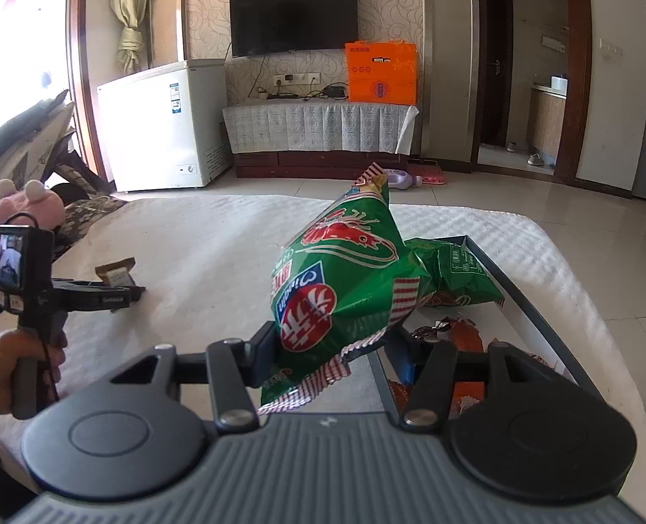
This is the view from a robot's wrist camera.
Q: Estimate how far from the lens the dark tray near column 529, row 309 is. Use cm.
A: 26.7cm
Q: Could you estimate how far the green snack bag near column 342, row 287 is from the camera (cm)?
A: 10.9cm
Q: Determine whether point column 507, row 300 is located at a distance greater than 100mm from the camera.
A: yes
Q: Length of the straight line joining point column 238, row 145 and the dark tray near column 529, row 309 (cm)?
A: 203.7cm
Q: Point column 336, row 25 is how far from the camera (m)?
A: 1.669m
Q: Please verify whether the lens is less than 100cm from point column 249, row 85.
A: no
